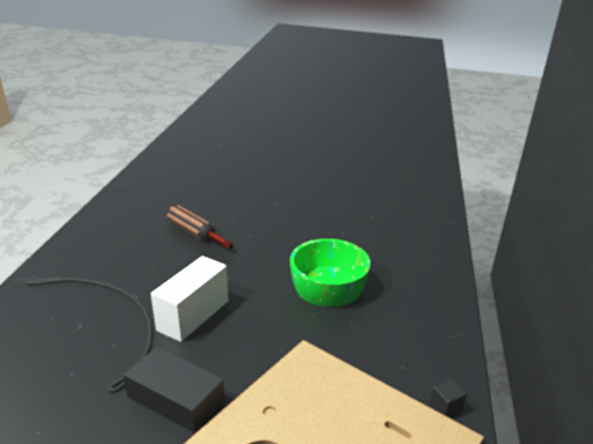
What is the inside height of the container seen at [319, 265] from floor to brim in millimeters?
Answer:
34 millimeters
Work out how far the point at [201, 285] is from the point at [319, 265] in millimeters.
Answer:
167 millimeters
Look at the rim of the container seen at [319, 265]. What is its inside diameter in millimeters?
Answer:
84 millimeters
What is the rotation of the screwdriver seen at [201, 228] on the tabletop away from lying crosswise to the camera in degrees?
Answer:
44°
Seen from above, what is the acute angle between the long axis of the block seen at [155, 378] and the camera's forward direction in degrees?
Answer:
59°
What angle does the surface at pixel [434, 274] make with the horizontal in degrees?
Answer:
0°
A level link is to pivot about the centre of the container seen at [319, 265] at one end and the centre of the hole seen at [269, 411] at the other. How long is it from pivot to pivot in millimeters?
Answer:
205 millimeters
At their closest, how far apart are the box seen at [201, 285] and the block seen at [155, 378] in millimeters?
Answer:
40 millimeters
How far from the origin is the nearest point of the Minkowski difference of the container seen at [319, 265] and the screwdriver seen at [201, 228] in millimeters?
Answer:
89 millimeters
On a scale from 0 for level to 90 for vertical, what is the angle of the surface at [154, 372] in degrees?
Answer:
0°
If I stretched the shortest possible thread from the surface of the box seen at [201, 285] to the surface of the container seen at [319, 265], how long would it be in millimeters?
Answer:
72 millimeters
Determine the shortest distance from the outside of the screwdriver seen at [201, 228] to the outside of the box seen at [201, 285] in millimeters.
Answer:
77 millimeters
